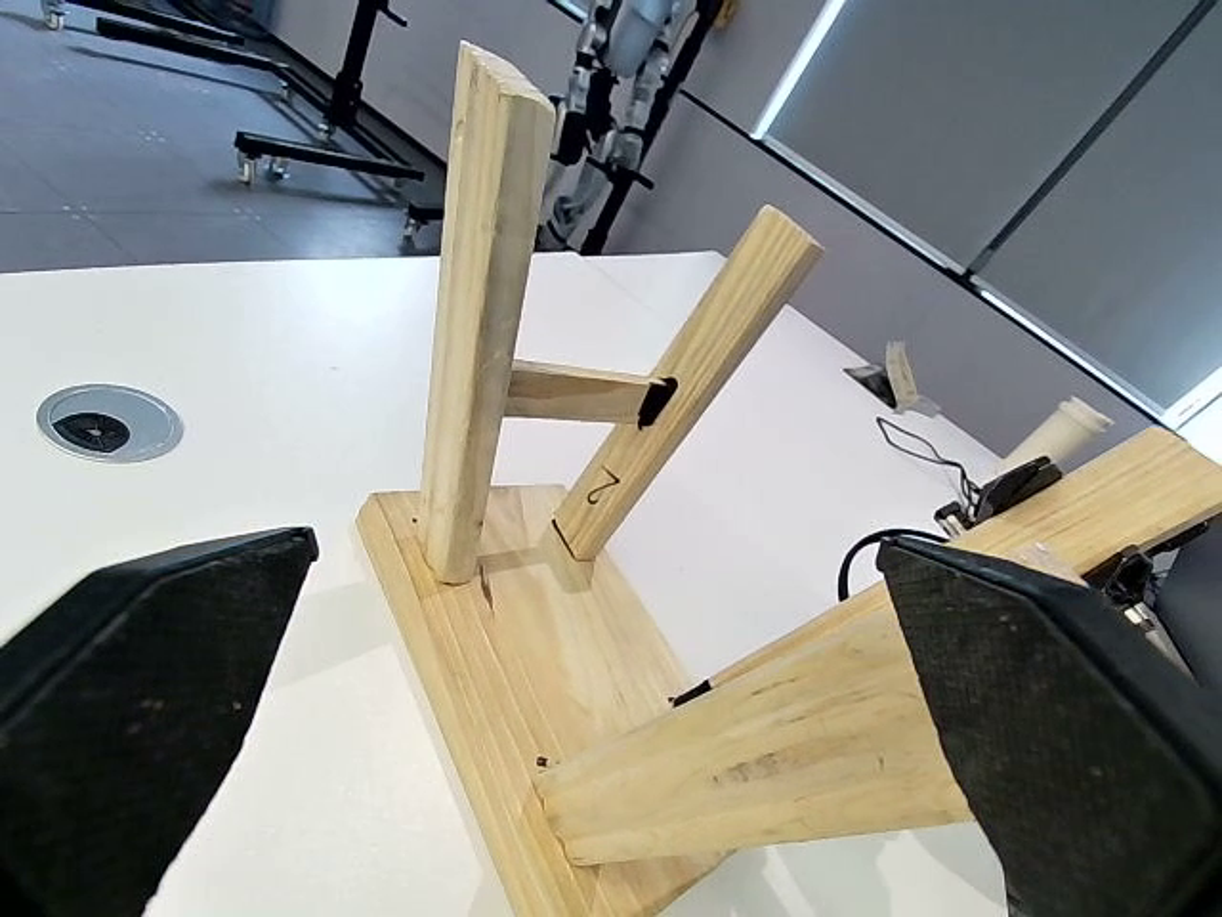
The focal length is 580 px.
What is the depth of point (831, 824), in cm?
14.0
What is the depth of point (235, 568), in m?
0.08
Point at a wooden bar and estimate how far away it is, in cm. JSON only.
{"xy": [503, 115], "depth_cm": 16.0}
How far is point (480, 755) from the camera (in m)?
0.24
